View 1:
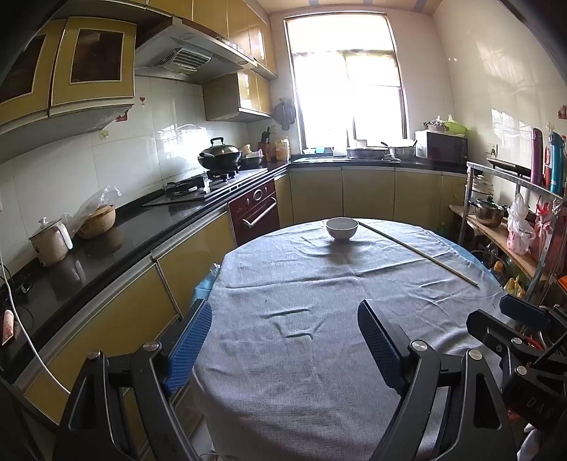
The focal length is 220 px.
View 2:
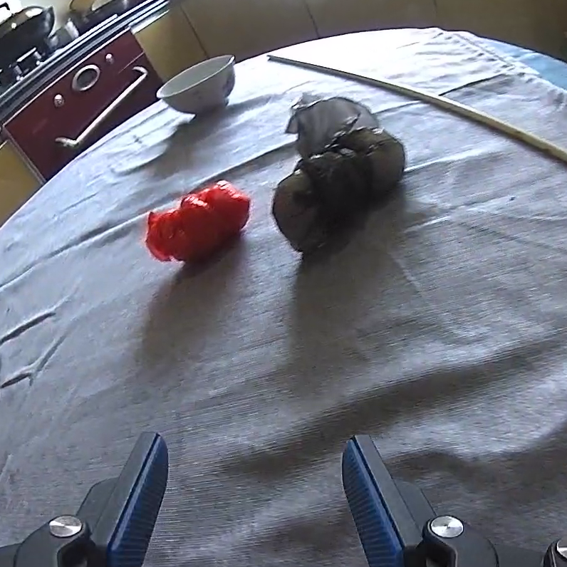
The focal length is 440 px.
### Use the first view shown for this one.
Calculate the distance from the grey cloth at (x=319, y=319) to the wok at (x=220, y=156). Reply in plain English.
Close to 1.117 m.

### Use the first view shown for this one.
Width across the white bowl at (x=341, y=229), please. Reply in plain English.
roughly 0.102 m

